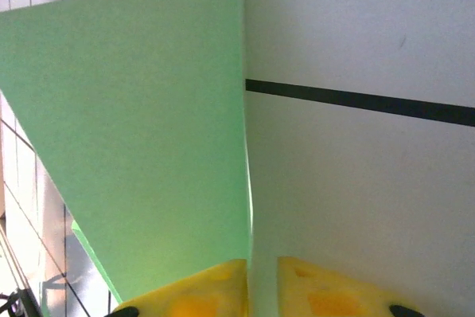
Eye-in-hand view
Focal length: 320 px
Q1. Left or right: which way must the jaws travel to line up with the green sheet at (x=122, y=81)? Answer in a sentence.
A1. Aligning the TCP with the green sheet at (x=122, y=81) requires a shift to the left.

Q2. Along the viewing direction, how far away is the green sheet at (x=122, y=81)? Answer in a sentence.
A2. Looking through the camera, the green sheet at (x=122, y=81) is about 8.8 cm away.

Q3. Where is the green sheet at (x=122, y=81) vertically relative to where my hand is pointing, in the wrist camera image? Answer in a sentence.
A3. The gripper's vertical error to the green sheet at (x=122, y=81), expressed in its own frame, is 5.2 cm up.

